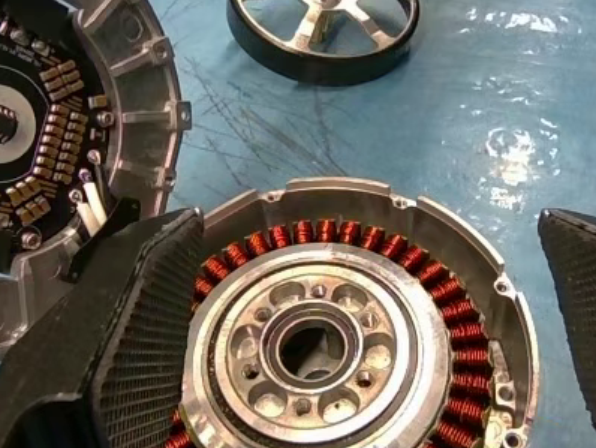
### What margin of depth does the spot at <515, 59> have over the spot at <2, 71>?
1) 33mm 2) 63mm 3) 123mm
3) 123mm

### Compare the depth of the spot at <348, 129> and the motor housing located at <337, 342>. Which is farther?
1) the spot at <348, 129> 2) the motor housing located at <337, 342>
1) the spot at <348, 129>

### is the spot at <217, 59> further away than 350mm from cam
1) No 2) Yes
1) No

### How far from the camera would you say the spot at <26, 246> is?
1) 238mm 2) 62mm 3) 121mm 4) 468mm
3) 121mm

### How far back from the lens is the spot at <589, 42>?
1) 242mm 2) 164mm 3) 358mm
1) 242mm

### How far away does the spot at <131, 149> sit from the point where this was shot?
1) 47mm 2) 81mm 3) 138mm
3) 138mm

